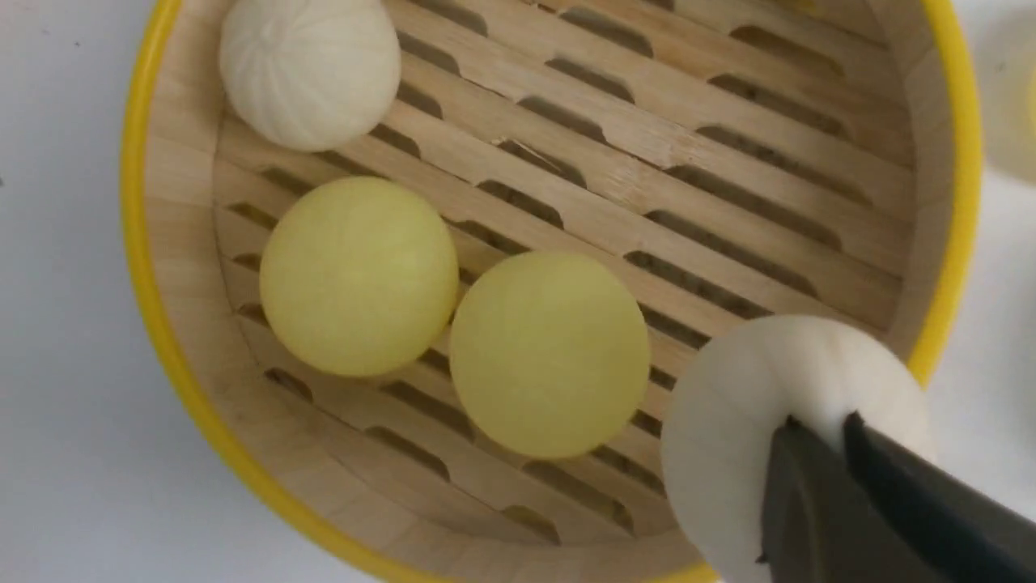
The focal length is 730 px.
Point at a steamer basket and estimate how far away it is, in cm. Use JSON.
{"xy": [721, 142], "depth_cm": 21.3}
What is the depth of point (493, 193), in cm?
22.7
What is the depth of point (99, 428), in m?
0.287
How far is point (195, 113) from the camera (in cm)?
23.0
